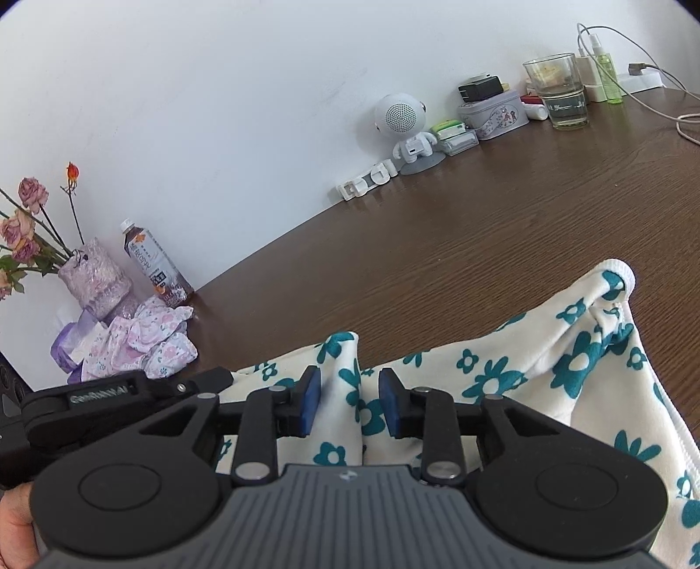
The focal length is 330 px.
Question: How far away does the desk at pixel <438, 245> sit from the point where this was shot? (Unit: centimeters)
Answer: 28.9cm

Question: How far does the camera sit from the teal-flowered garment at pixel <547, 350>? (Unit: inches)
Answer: 4.7in

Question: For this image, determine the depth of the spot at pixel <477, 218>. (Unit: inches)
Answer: 11.5in

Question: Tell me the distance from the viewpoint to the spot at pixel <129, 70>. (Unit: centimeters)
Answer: 40.7cm

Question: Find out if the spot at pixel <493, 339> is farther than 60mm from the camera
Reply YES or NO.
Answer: YES

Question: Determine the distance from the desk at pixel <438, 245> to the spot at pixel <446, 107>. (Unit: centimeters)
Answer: 37.4cm

